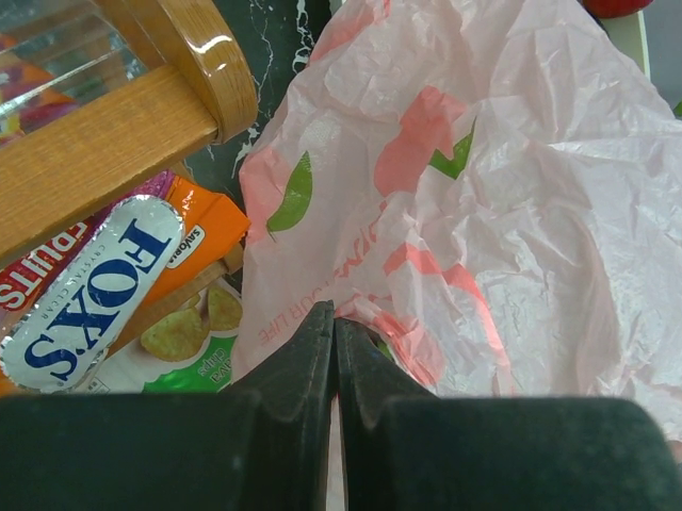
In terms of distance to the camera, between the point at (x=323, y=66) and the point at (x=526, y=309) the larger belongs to the point at (x=323, y=66).
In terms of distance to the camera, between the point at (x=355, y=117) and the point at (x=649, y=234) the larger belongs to the point at (x=355, y=117).
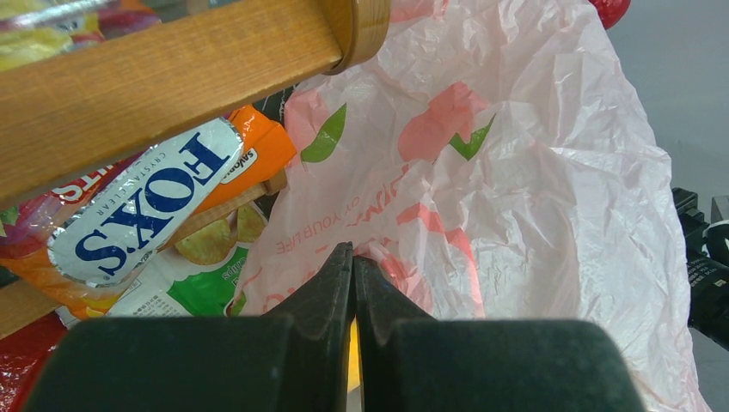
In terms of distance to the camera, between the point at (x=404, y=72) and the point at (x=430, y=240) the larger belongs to the point at (x=404, y=72).
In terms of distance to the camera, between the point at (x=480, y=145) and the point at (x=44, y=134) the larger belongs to the point at (x=480, y=145).
